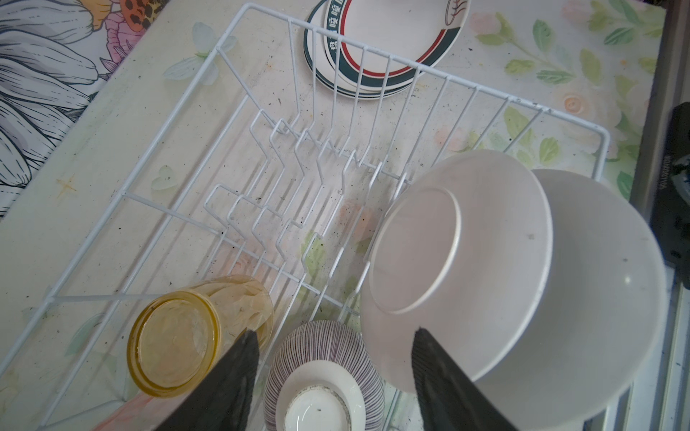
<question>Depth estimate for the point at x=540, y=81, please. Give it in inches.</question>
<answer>approx. 12.8 inches</answer>
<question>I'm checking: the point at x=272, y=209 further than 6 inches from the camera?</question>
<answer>yep</answer>
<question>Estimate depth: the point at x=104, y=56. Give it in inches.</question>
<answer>approx. 14.7 inches</answer>
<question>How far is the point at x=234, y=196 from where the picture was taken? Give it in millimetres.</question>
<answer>approx. 310 millimetres</answer>
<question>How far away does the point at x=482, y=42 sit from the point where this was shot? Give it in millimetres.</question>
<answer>approx. 346 millimetres</answer>
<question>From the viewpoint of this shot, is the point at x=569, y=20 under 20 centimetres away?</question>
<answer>nope</answer>
